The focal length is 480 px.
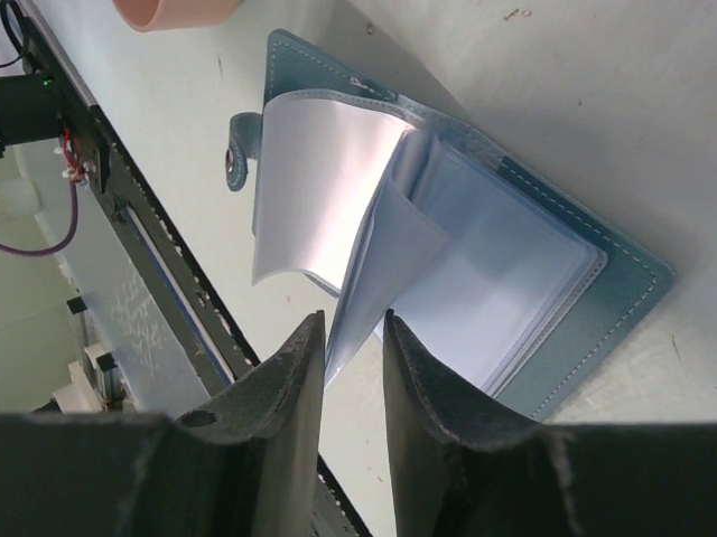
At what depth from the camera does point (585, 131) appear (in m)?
0.130

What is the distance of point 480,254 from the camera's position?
0.152m

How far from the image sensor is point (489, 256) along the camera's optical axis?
150 millimetres

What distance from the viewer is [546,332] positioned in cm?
14.9

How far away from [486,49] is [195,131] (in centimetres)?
21.6

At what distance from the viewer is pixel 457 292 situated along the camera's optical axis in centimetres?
16.4

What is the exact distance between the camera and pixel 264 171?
16.6 centimetres

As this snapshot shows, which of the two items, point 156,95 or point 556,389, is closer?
point 556,389

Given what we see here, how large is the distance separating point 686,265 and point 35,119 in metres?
0.537

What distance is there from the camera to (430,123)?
0.508 ft

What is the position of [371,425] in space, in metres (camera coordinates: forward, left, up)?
(0.268, -0.007, -0.087)

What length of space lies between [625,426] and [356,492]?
306 mm

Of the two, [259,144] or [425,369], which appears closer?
[425,369]

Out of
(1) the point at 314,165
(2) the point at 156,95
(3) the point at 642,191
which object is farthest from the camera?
(2) the point at 156,95

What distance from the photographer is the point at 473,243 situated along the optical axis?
0.500 feet

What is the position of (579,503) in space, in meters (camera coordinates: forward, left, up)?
(0.030, -0.014, -0.015)

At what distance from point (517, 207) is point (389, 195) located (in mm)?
38
